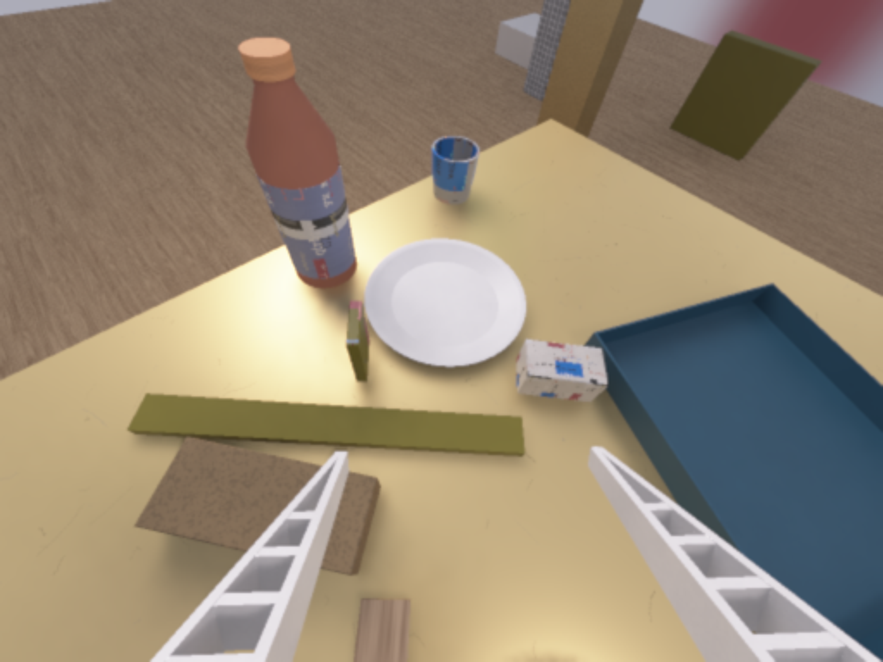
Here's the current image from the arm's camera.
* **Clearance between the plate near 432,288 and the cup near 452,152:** 3.0 inches
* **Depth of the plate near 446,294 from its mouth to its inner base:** 0.4 inches
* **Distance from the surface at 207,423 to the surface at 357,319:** 5.5 inches
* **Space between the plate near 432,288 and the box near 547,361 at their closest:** 0.5 inches
